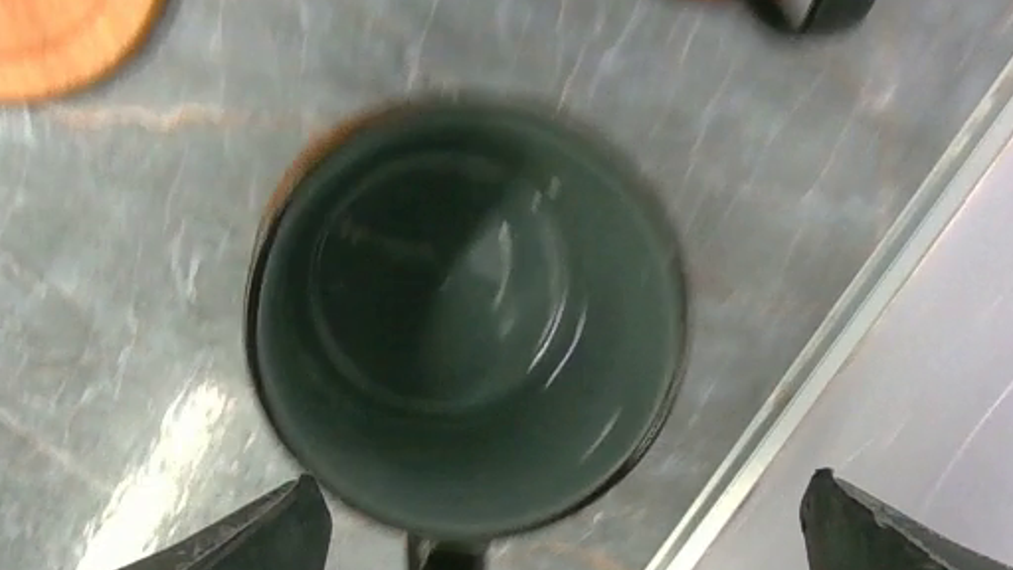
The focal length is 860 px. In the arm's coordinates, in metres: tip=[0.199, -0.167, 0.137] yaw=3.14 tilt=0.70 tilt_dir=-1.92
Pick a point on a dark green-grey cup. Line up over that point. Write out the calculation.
Dark green-grey cup: pixel (469, 299)
Where the gripper would land: (464, 367)
Offset right in the picture ≈ 0.003 m
Offset up in the picture ≈ 0.020 m
Picture right, in the arm's axes = (cos(yaw), sin(yaw)) = (cos(3.14), sin(3.14)) = (-1.000, 0.002)
Picture up, in the arm's axes = (-sin(yaw), cos(yaw)) = (-0.002, -1.000)
Move = offset right × picture right + offset up × picture up = 0.003 × (-1.000, 0.002) + 0.020 × (-0.002, -1.000) = (-0.003, -0.020) m
Target = tip + move = (0.199, -0.167) + (-0.003, -0.020) = (0.196, -0.187) m
Length of the move = √((-0.003)² + (-0.020)²) = 0.02022 m
Already lined up (within 0.02 m)? 0.02022 ≥ 0.02, so no
